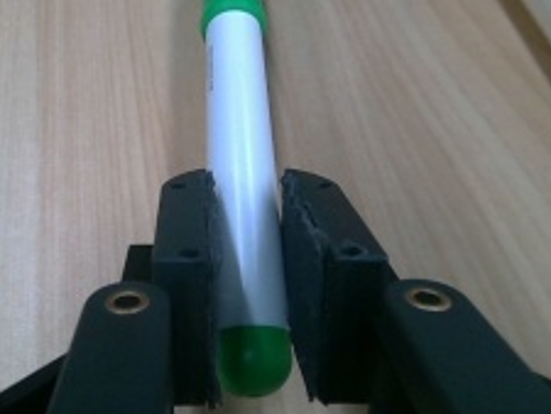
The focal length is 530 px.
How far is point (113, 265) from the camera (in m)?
0.122
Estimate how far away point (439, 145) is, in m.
0.142
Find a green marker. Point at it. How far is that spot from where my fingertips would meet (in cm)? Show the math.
Where the fingertips would meet: pixel (244, 207), depth: about 11.2 cm
Green marker: pixel (255, 358), depth: about 8.2 cm
Forward = object depth - fingertip depth = 8.2 - 11.2 = -3.0 cm
Right of the fingertips: about -0.1 cm
Down from the fingertips: about 2.2 cm
Total distance = sqrt(forward^2 + right^2 + down^2) = sqrt((-3.0)^2 + (-0.1)^2 + 2.2^2) = 3.7 cm
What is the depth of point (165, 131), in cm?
14.3
